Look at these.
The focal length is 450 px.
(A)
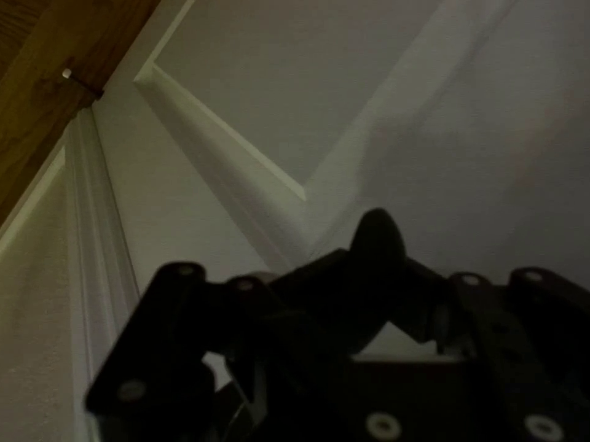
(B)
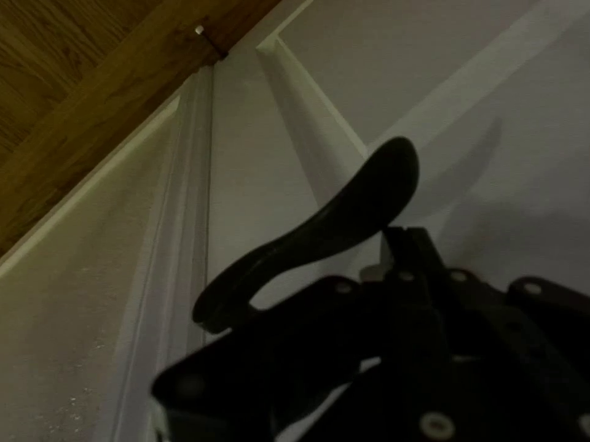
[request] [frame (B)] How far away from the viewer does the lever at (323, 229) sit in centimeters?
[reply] About 15.8 centimeters.
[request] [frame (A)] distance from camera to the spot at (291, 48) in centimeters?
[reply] About 37.7 centimeters.
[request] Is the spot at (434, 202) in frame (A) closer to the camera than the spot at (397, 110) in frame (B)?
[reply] Yes.
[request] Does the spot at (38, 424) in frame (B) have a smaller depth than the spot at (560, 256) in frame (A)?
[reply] No.
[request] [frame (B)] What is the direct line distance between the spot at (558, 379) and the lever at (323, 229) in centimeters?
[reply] About 9.3 centimeters.
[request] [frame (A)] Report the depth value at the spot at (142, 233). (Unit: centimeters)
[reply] About 41.5 centimeters.
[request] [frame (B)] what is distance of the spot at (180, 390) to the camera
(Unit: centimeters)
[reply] About 8.6 centimeters.
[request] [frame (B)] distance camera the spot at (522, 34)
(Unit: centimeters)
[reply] About 27.0 centimeters.
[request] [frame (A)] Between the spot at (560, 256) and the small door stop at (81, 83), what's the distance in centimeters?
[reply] About 91.3 centimeters.
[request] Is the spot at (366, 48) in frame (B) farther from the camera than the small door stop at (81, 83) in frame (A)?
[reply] No.
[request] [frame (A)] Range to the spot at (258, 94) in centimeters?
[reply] About 37.9 centimeters.
